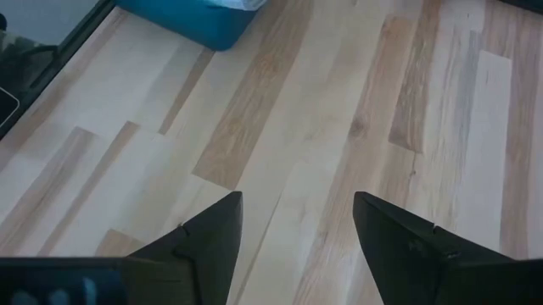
depth of the spot at 39,146: 27cm
far object the spot at 433,121 vs the spot at 64,190: the spot at 433,121
farther one between the spot at 128,249 and the spot at 199,130: the spot at 199,130
range the spot at 128,249 to the spot at 64,190: 9cm
distant one of the spot at 95,25, the spot at 33,124: the spot at 95,25
